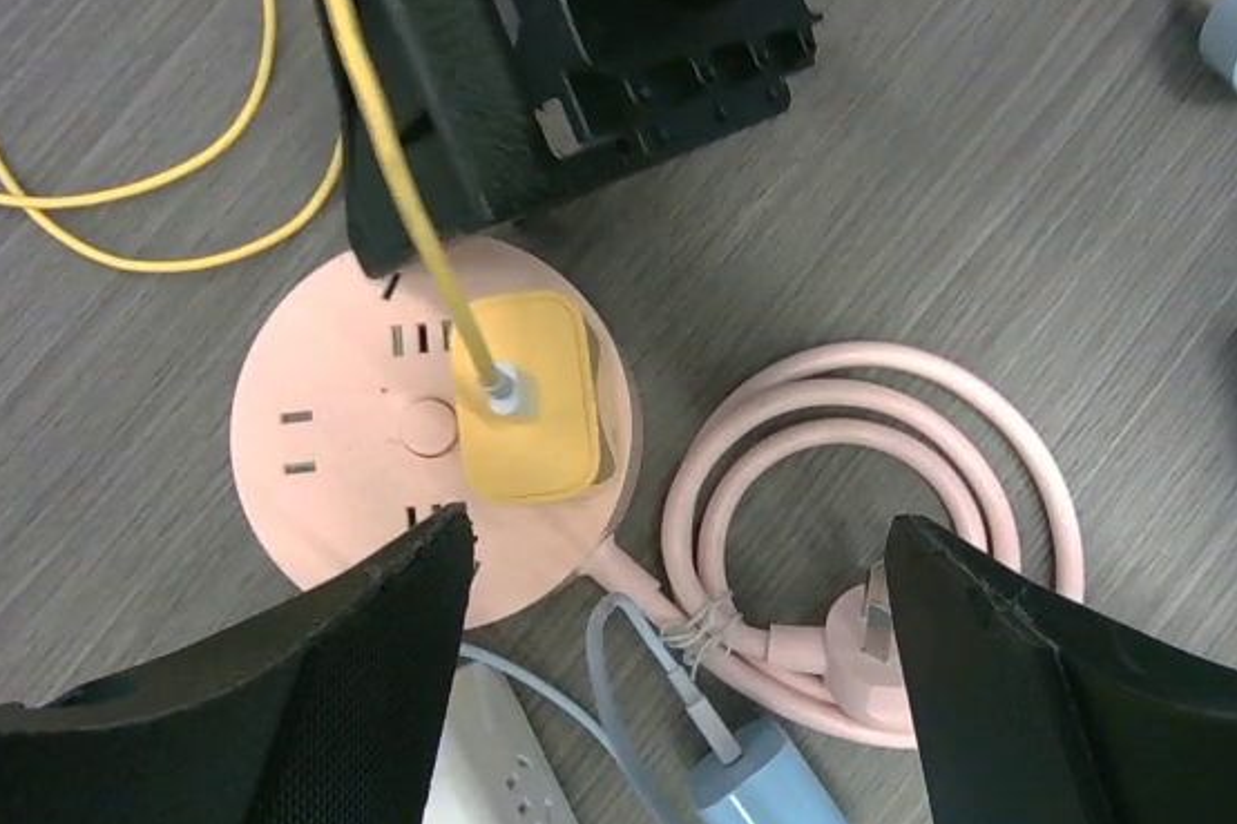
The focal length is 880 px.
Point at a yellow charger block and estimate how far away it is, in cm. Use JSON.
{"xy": [543, 454], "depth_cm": 17.4}
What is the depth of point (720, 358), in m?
0.245
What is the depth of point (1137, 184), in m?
0.249
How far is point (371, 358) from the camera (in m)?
0.217
